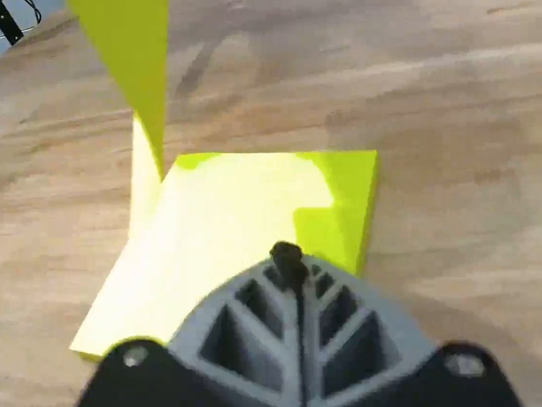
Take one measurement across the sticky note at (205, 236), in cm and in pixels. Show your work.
Physical size ~ 8.7 cm
Edges: (111, 270), (376, 176)
Size in the image = sqrt((376 - 111)**2 + (270 - 176)**2) = 281 px
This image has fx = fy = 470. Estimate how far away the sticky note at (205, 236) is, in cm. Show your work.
Depth = focal length * physical size / size in the image = 470 * 8.7 / 281 = 14.6 cm
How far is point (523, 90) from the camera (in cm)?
16.1
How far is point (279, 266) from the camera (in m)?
0.104
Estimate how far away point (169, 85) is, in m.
0.234
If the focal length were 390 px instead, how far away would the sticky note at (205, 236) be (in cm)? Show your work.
Depth = focal length * physical size / size in the image = 390 * 8.7 / 281 = 12.1 cm
